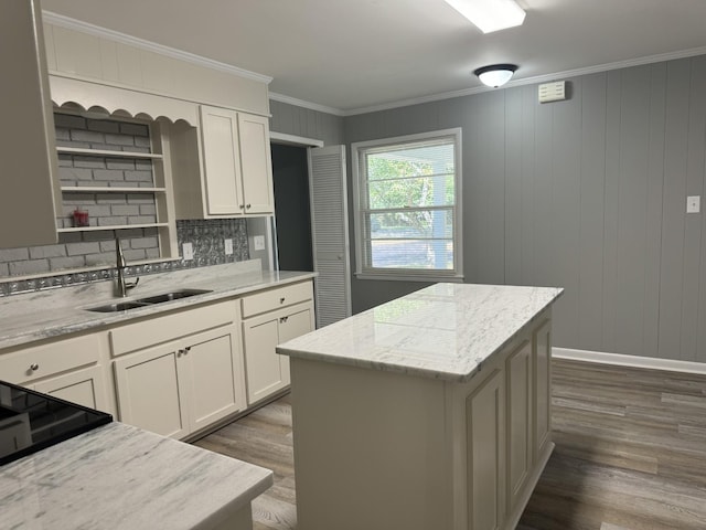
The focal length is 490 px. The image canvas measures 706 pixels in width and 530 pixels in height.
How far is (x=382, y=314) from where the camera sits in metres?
2.31

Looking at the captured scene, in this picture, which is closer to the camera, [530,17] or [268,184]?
[530,17]

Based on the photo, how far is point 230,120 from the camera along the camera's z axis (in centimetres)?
353

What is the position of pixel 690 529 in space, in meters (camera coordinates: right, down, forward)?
(1.41, 1.11, 2.05)

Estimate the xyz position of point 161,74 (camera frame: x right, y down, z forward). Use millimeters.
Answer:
(-1199, -1192, 3066)

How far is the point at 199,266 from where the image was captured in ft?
12.1

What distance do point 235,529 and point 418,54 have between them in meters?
3.31

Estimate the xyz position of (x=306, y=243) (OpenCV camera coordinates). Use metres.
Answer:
(-0.56, -0.26, 5.89)

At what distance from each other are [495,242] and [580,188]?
0.85 metres

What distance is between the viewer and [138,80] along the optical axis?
9.63ft

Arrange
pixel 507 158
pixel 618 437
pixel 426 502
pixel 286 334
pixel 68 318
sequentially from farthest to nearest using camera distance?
pixel 507 158 → pixel 286 334 → pixel 618 437 → pixel 68 318 → pixel 426 502

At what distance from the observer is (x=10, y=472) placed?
90 cm

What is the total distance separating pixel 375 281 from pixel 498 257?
4.39 ft

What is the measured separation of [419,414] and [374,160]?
394 cm

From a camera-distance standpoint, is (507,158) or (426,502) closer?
(426,502)

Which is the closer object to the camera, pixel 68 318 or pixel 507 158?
pixel 68 318

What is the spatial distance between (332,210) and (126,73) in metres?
2.34

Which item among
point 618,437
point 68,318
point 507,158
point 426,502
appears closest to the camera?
point 426,502

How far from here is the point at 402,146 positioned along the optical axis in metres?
4.96

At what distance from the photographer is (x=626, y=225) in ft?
13.1

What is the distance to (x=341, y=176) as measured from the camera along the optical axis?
15.6 feet

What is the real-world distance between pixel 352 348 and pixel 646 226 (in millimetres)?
3256

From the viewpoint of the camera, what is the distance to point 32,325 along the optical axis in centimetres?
231
